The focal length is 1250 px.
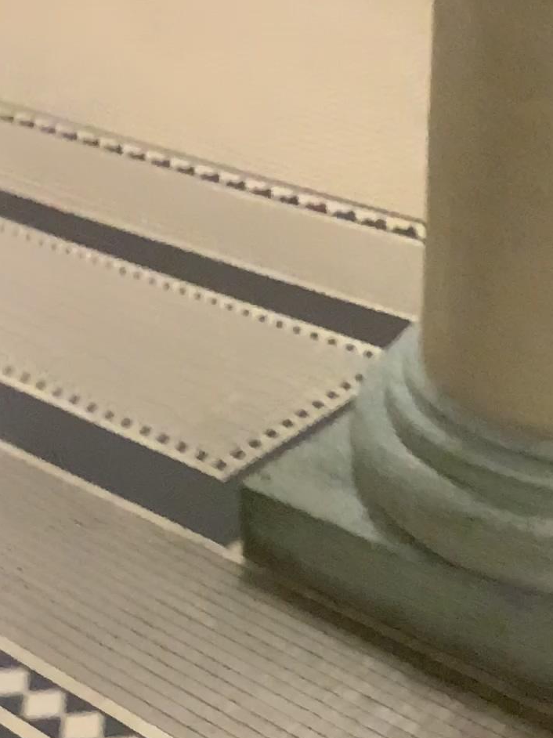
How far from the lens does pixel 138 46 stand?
4104 mm

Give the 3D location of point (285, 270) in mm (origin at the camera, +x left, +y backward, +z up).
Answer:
(-18, -2482, 192)

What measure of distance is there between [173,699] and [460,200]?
0.64 meters

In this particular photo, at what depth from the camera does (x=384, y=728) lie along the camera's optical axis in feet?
4.41

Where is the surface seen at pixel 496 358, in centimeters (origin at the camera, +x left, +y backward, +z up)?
(-24, -137, 1)

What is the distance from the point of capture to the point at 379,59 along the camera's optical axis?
12.9ft

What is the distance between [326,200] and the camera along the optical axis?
282 cm

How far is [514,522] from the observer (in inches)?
53.3

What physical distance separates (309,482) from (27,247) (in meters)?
1.26

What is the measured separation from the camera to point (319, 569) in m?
1.55

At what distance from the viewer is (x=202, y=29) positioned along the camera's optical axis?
4.31 metres

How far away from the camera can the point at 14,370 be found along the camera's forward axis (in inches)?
84.1

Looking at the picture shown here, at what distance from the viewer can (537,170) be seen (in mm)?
1246

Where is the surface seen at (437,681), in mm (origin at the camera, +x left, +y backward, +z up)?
(-186, -1413, -361)
